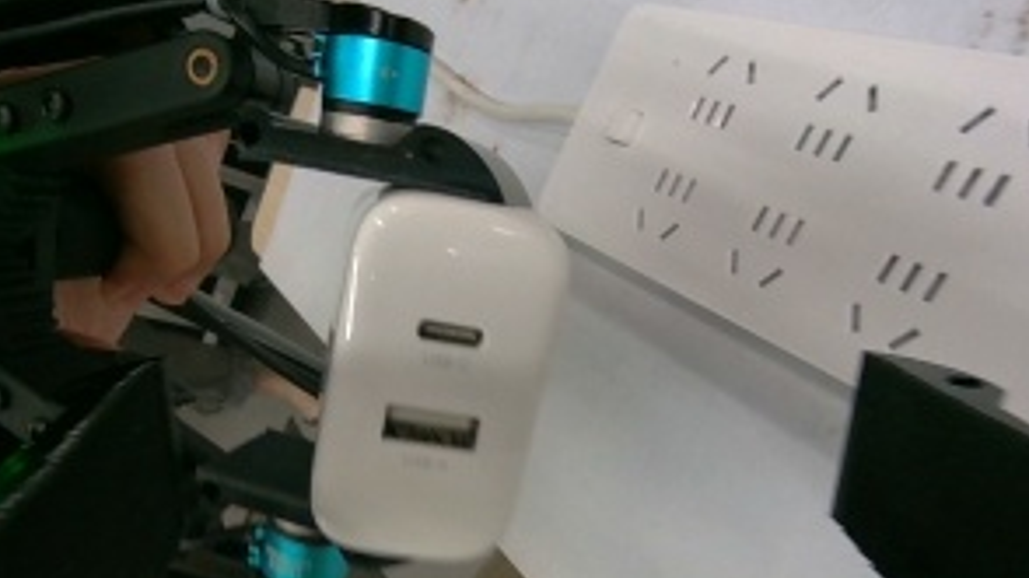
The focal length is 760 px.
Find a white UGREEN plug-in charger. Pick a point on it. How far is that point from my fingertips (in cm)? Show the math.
Where the fingertips would meet: pixel (493, 436), depth ≈ 11.2 cm
White UGREEN plug-in charger: pixel (456, 274), depth ≈ 10.7 cm
Ahead = object depth - fingertip depth = 10.7 - 11.2 = -0.5 cm
Right of the fingertips ≈ -0.5 cm
Down from the fingertips ≈ -2.3 cm
Straight-line distance = sqrt(ahead^2 + right^2 + down^2) = sqrt((-0.5)^2 + (-0.5)^2 + (-2.3)^2) = 2.4 cm
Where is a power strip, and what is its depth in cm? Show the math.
Location: (890, 194)
Edge pixels: (850, 379), (897, 39)
Apparent size = sqrt((897 - 850)^2 + (379 - 39)^2) = 343 px
True size ≈ 9.3 cm
Distance from the camera = focal length * true size / apparent size = 760 * 9.3 / 343 = 20.6 cm
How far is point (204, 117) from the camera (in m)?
0.117
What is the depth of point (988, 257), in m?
0.178
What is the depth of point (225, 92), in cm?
11.2
